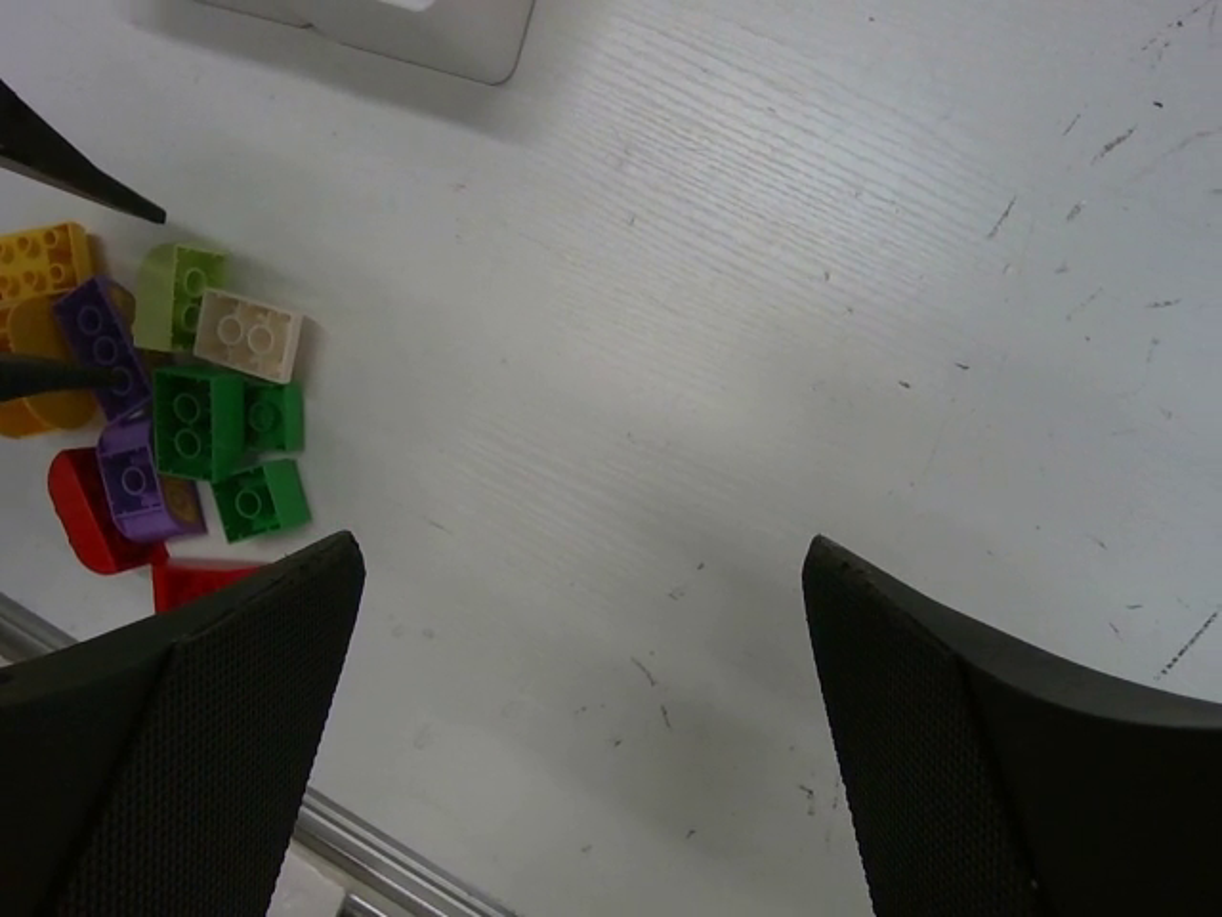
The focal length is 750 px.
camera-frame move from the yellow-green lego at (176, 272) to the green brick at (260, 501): 3.2 centimeters to the right, 10.1 centimeters down and 1.2 centimeters forward
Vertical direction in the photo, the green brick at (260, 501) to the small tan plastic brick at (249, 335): up.
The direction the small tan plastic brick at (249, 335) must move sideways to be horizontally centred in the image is right.
